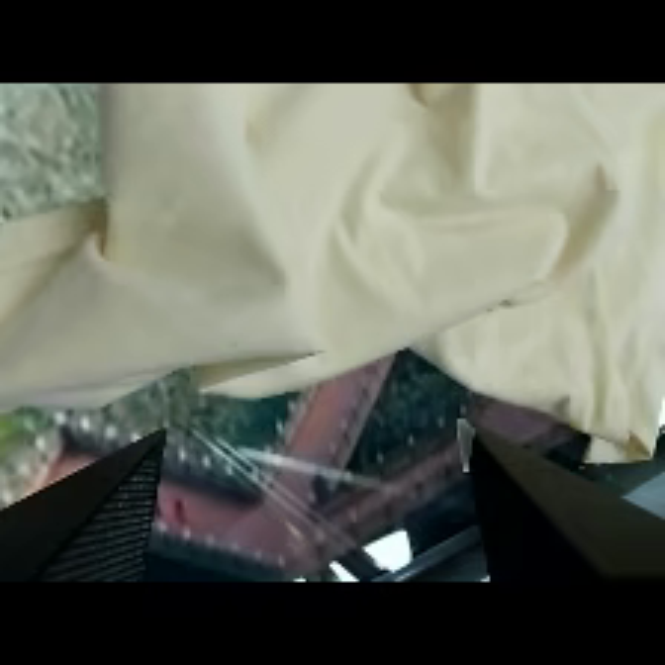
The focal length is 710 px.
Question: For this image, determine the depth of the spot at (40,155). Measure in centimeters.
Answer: about 25.7 cm

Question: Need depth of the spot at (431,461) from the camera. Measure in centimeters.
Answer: about 38.9 cm

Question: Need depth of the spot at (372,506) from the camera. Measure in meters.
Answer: about 0.372 m

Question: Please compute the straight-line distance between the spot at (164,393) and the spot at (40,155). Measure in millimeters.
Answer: about 106 mm

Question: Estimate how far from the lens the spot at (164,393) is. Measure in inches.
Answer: about 11.9 in

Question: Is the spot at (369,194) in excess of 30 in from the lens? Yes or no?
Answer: no

